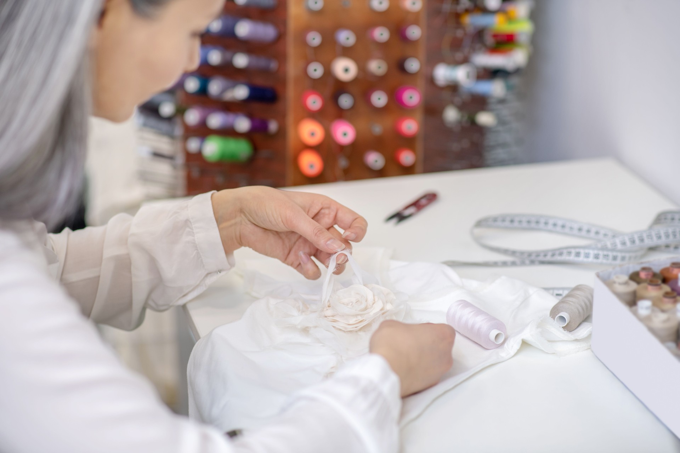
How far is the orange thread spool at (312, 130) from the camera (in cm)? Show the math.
Opposite edges: (311, 118), (311, 146)
Physical span ≈ 7.9 cm
Apparent span = 146 − 118 = 28 px
Focal length ≈ 650 px
Distance from the camera = focal length × physical span ÷ apparent span = 650 × 7.9 ÷ 28 = 183.4 cm
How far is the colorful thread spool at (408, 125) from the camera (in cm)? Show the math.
Opposite edges: (395, 126), (419, 126)
Physical span ≈ 7.0 cm
Apparent span = 419 − 395 = 24 px
Distance from the camera = focal length × physical span ÷ apparent span = 650 × 7.0 ÷ 24 = 189.6 cm
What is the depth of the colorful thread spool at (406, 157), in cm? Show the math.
Opposite edges: (394, 157), (415, 157)
Physical span ≈ 6.3 cm
Apparent span = 415 − 394 = 21 px
Distance from the camera = focal length × physical span ÷ apparent span = 650 × 6.3 ÷ 21 = 195.0 cm
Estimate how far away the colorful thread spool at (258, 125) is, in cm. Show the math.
Opposite edges: (233, 122), (278, 129)
Physical span ≈ 13.2 cm
Apparent span = √((278 − 233)² + (129 − 122)²) = 46 px
Distance from the camera = focal length × physical span ÷ apparent span = 650 × 13.2 ÷ 46 = 186.5 cm
